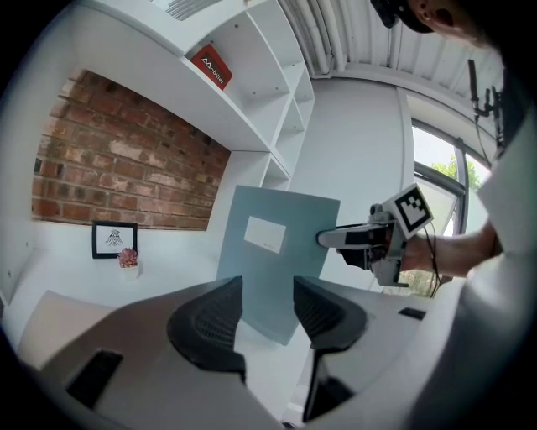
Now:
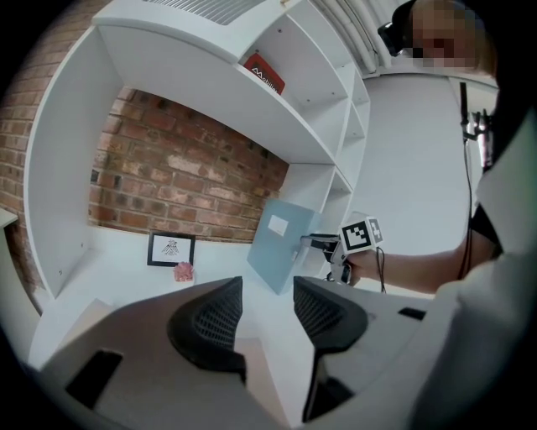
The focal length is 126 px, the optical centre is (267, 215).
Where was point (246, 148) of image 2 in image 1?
[188, 134]
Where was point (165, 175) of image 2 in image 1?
[107, 161]
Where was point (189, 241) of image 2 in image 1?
[131, 230]
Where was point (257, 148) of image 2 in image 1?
[199, 135]
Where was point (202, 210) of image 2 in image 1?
[143, 197]
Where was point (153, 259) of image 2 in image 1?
[98, 251]
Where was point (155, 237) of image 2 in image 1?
[98, 227]
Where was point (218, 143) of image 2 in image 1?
[161, 128]
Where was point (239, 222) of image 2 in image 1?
[182, 209]
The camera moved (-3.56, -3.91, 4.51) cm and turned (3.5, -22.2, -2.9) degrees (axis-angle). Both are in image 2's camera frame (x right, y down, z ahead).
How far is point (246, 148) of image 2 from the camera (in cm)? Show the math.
Same point in image 1: (188, 134)
Lens distortion: too large to triangulate
Depth by eye ≈ 50.4 cm
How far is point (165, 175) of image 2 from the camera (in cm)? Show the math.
Same point in image 1: (107, 161)
Lens distortion: too large to triangulate
Depth by eye ≈ 36.1 cm
